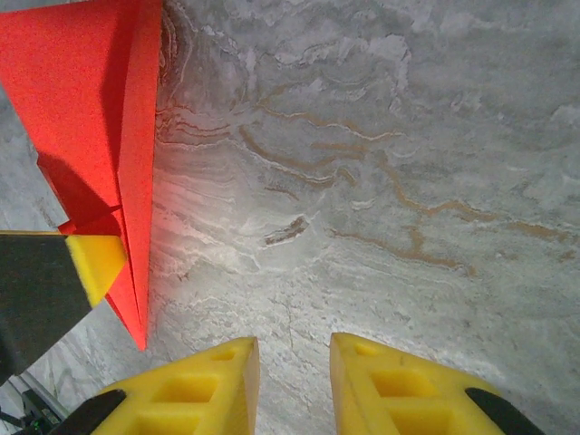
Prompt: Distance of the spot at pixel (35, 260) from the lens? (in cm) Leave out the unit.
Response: 14.5

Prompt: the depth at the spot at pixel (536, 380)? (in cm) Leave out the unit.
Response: 9.1

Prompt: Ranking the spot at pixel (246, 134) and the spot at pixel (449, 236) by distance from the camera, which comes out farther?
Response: spot at pixel (246, 134)

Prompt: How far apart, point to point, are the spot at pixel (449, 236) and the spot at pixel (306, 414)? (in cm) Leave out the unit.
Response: 9.6

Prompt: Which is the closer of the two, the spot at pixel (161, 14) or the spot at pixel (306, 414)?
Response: spot at pixel (306, 414)

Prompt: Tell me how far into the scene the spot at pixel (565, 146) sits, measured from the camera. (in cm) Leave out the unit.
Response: 8.2

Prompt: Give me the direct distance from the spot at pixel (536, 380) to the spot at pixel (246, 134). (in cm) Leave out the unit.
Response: 12.8

